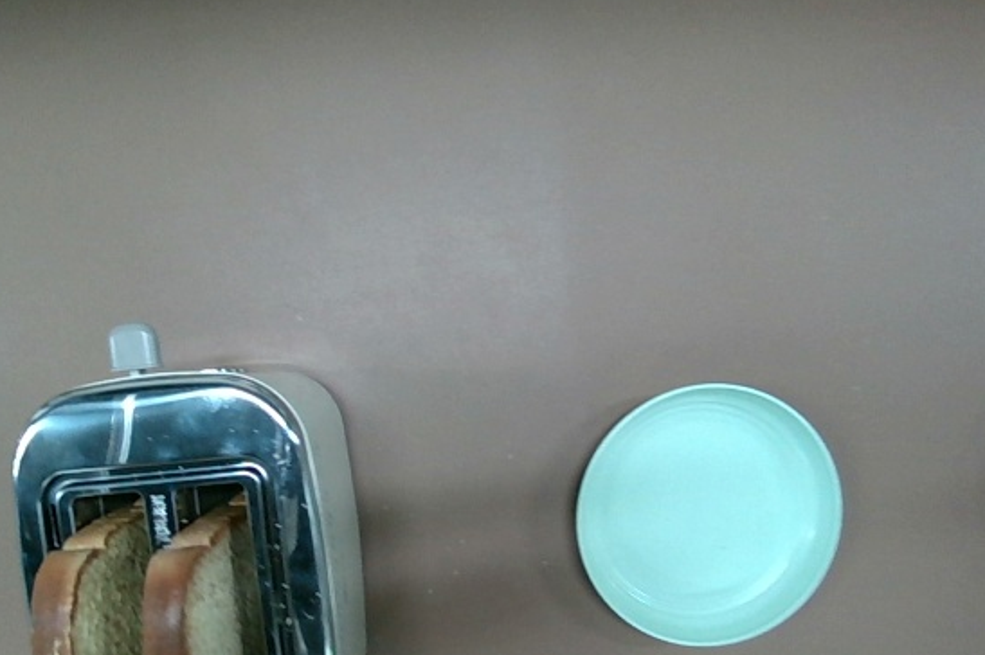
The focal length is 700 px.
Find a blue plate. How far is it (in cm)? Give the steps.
Pixel: (708, 513)
Edges: (577, 514), (841, 514)
Span in the image = 841 - 577 = 264 px
Real span ~ 19.9 cm
Depth = focal length * real span / span in the image = 700 * 19.9 / 264 = 52.8 cm
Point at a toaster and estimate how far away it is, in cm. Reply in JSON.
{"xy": [180, 441], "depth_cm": 34.5}
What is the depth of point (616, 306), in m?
0.52
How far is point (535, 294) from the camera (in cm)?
52.1
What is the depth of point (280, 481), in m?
0.35
